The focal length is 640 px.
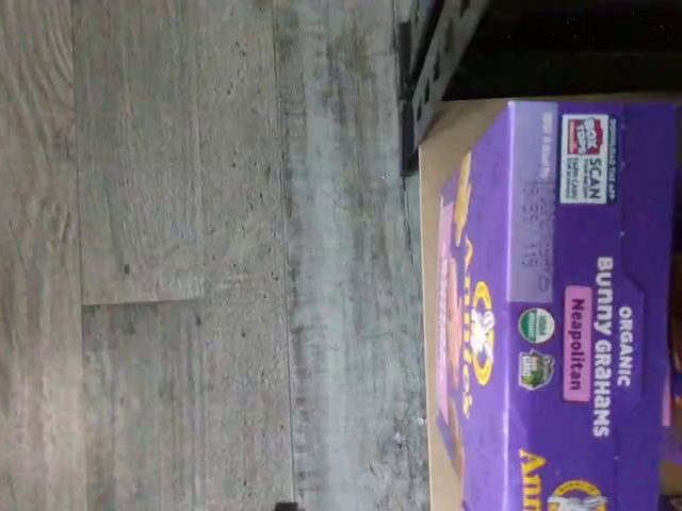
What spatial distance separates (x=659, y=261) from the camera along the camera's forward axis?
17.8cm

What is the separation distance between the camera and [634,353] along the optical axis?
177 mm

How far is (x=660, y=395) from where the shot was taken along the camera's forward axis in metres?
0.177

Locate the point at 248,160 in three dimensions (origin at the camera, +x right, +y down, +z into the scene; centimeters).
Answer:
(-7.2, -7.5, 45.3)

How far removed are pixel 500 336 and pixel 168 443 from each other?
1.062ft

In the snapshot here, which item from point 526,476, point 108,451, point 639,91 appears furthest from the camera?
point 108,451

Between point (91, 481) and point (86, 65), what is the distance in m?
0.289

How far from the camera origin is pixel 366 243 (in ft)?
1.486

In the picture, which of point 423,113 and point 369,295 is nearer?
point 423,113

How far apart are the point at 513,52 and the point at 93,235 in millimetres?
302

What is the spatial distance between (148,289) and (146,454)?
4.46 inches

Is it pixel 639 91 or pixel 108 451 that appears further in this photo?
pixel 108 451

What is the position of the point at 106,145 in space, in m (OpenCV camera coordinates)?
(-0.171, -0.085, 0.453)

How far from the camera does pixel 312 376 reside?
0.448m

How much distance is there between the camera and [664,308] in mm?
178

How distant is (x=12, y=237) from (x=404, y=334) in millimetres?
281

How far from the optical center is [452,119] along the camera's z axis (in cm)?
38.1

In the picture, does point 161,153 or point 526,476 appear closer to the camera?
point 526,476

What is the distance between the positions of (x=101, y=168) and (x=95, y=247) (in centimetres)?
5.5

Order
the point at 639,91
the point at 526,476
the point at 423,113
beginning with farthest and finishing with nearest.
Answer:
the point at 639,91 > the point at 423,113 > the point at 526,476

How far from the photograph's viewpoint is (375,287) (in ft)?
1.483

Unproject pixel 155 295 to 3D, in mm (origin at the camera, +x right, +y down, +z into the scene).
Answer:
(-136, 20, 448)

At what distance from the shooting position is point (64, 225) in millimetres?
450
